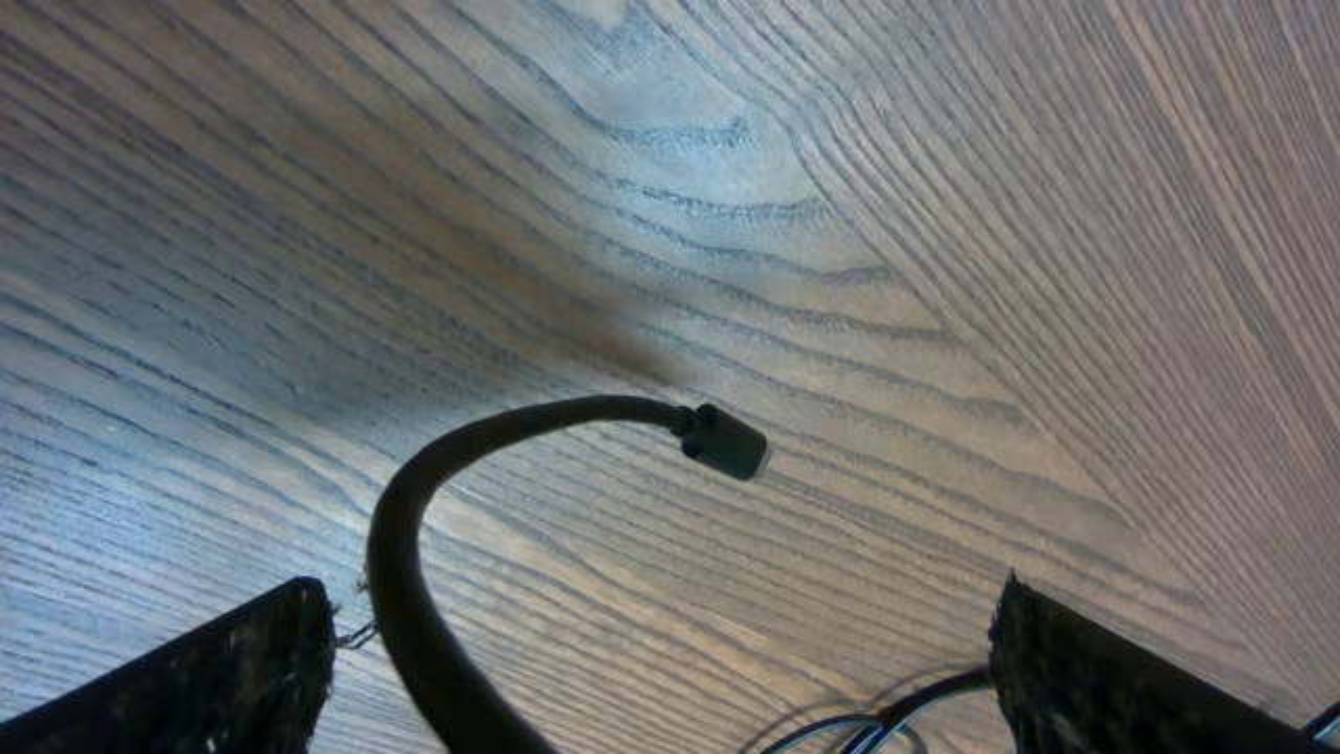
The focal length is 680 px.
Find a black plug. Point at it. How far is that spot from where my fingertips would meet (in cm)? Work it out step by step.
Where the fingertips would meet: at (665, 619), depth ≈ 9.5 cm
Black plug: at (723, 442), depth ≈ 20.1 cm
Forward = object depth - fingertip depth = 20.1 - 9.5 = 10.6 cm
Right of the fingertips ≈ 1.6 cm
Down from the fingertips ≈ -1.5 cm
Distance = √(forward² + right² + down²) = √(10.6² + 1.6² + (-1.5)²) = 10.8 cm
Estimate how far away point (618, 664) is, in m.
0.227
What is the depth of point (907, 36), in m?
0.173
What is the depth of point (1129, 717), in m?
0.068
